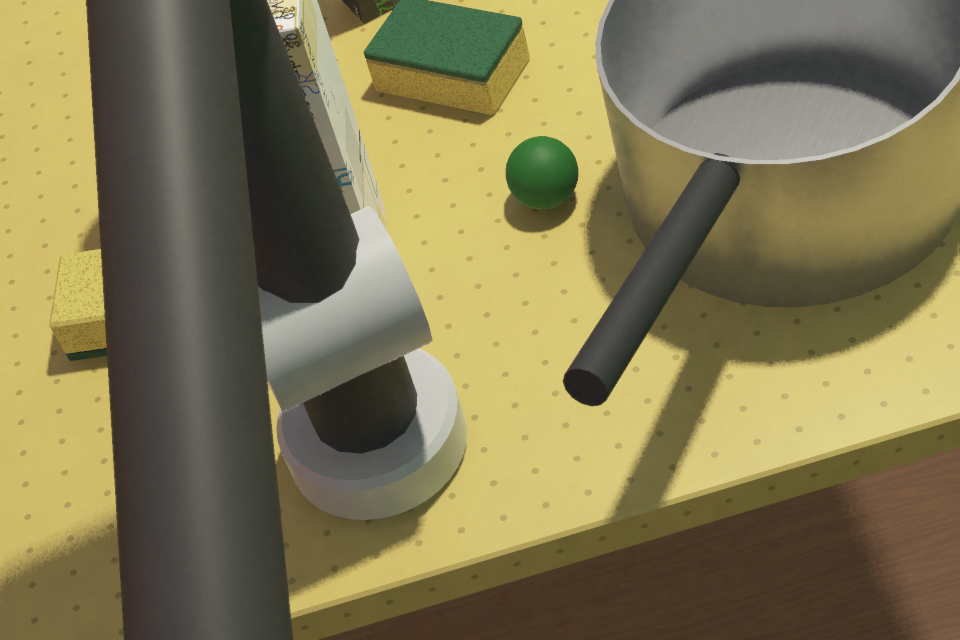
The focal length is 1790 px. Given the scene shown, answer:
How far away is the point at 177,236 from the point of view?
2.104 feet

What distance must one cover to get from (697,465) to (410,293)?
0.604ft

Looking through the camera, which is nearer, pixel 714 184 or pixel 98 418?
pixel 714 184

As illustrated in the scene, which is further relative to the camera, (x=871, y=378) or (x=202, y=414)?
(x=871, y=378)

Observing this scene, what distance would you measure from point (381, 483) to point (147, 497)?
0.313 meters

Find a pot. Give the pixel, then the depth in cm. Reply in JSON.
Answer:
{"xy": [773, 110], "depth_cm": 106.7}

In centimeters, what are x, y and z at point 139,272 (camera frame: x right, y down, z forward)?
(-12.1, -1.7, 63.8)

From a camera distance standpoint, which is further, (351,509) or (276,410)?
(276,410)

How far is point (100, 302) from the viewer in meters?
1.026

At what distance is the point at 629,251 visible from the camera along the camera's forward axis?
102.2cm

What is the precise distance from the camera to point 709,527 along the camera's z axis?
6.467ft

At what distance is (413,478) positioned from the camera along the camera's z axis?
3.002 ft

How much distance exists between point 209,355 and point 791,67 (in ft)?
1.863

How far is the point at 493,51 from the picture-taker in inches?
43.32

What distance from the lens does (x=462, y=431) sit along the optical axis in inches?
37.14

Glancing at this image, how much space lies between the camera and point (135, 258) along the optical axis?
0.641 meters

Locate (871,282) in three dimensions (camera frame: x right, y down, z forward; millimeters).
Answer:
(211, -20, 966)

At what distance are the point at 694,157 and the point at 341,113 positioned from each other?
19.9 centimetres
